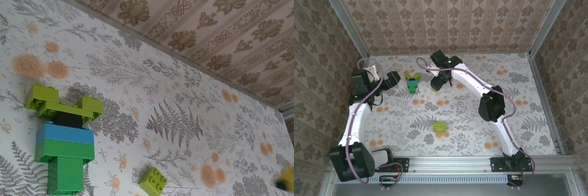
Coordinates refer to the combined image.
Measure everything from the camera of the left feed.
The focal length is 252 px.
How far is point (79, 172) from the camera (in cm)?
29.2
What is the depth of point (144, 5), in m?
0.496
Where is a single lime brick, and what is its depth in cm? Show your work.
Location: (153, 181)
Edge pixels: (144, 173), (162, 191)
Apparent span = √((162 − 144)² + (191 − 173)²) = 25 px
Real span ≈ 3.9 cm
Distance from the camera = focal length × real span ÷ apparent span = 252 × 3.9 ÷ 25 = 39.3 cm
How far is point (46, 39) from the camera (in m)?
0.376
